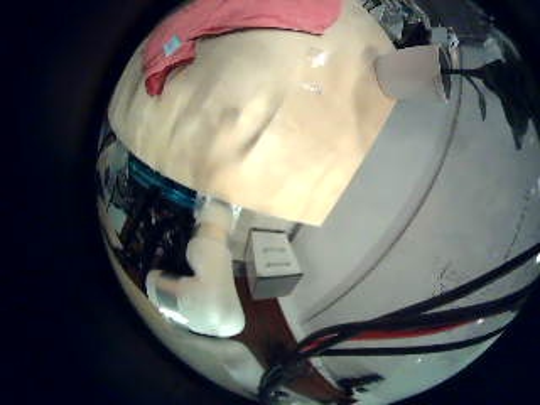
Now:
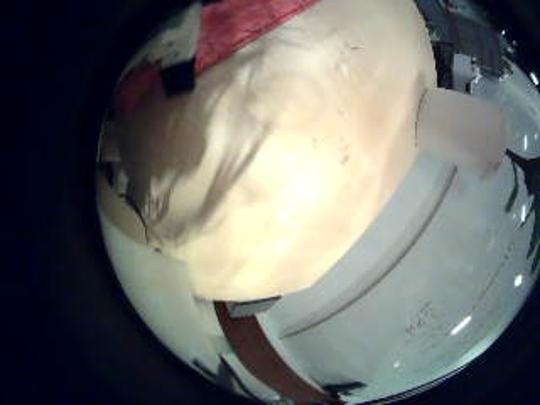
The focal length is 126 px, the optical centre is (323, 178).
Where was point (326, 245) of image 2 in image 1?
[324, 160]
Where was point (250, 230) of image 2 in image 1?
[275, 123]
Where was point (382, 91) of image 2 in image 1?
[334, 61]
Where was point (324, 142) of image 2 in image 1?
[307, 84]
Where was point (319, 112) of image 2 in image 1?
[302, 73]
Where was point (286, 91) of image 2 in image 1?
[289, 67]
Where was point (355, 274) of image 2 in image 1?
[371, 239]
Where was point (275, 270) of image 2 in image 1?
[288, 171]
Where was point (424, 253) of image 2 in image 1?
[436, 210]
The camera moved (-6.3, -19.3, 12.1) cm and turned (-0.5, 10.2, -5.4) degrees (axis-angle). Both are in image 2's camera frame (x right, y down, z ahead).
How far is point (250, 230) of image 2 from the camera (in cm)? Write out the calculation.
Same point in image 1: (275, 123)
Lens distortion: too large to triangulate
Depth by eye: about 11.7 cm
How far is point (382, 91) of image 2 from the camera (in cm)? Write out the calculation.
Same point in image 1: (334, 61)
Lens distortion: too large to triangulate
Depth by eye: about 13.3 cm
